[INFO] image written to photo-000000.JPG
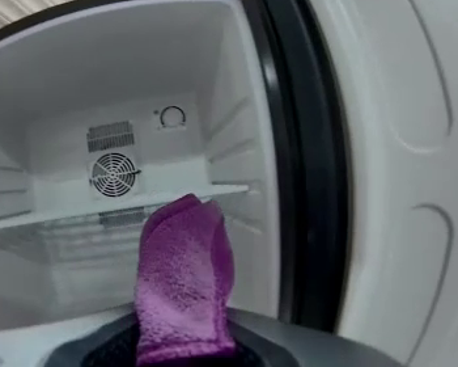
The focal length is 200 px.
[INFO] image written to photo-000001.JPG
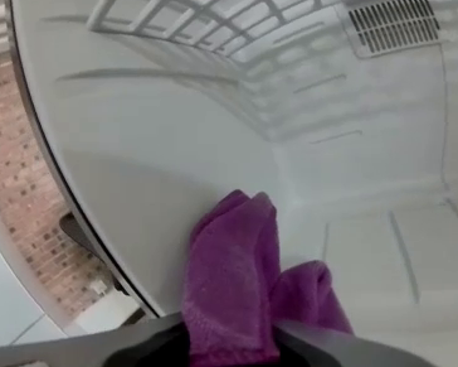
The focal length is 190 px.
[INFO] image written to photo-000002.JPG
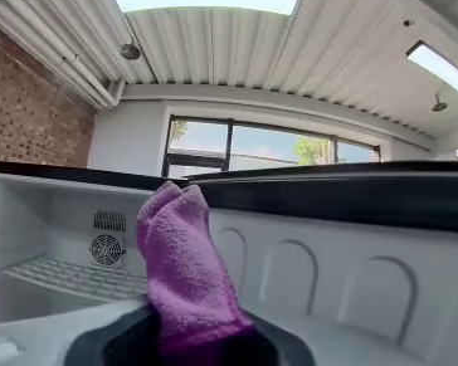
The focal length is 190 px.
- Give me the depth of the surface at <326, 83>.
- Approx. 218.2cm.
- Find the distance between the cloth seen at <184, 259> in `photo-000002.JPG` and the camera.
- Approx. 8.3cm.
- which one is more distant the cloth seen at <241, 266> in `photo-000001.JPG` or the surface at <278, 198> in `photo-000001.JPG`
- The surface at <278, 198> in `photo-000001.JPG`.
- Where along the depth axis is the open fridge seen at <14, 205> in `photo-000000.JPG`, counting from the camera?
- Approx. 20.7cm.
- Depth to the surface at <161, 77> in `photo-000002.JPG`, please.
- Approx. 227.7cm.
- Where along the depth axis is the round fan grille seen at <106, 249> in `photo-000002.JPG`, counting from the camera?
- Approx. 38.5cm.
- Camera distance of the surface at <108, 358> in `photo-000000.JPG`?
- Approx. 4.9cm.
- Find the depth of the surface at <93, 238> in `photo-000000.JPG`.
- Approx. 30.1cm.
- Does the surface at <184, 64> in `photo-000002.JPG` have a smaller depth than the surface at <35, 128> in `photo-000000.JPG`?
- No.
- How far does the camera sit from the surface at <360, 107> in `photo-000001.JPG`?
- Approx. 17.6cm.
